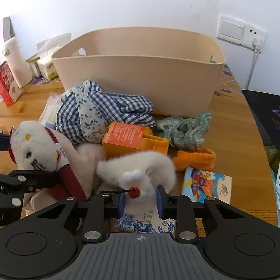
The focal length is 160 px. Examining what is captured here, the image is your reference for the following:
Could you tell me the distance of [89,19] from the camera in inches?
16.09

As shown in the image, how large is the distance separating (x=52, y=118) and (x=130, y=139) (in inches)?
7.23

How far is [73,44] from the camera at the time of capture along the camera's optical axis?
0.287 metres

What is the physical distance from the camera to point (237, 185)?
19.4 centimetres

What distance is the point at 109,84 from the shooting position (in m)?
0.233

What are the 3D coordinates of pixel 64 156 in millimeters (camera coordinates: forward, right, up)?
(143, -72, -15)

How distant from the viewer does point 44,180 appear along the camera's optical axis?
0.120 metres

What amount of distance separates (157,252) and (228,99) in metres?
0.359

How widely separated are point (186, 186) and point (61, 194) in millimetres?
136

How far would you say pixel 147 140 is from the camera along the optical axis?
0.606ft

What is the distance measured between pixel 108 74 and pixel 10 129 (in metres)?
0.281

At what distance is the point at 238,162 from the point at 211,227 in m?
0.195

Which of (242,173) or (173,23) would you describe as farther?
(173,23)

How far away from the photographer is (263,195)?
0.590ft

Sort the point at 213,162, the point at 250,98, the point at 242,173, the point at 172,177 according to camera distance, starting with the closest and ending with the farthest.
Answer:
the point at 172,177
the point at 213,162
the point at 242,173
the point at 250,98

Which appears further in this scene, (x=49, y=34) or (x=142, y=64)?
(x=49, y=34)

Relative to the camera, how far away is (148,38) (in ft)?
1.094

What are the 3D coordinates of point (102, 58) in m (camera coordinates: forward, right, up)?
(0.196, -0.051, 0.112)

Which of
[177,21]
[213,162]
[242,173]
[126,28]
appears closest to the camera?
[213,162]

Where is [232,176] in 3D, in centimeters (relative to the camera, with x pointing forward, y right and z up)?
(20.4, 13.6, -5.2)

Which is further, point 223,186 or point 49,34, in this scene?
point 49,34

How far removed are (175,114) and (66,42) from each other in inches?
16.40

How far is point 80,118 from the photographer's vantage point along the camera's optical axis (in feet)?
0.655
